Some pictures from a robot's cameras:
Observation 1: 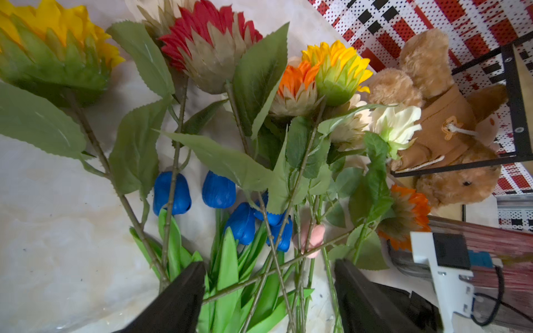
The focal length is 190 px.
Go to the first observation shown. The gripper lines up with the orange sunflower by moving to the right.
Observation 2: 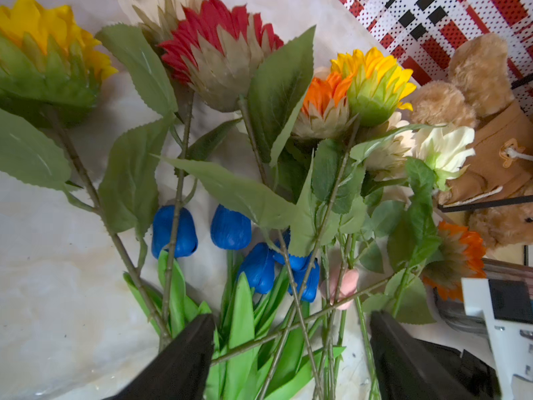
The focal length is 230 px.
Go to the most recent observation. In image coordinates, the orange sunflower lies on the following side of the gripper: right.
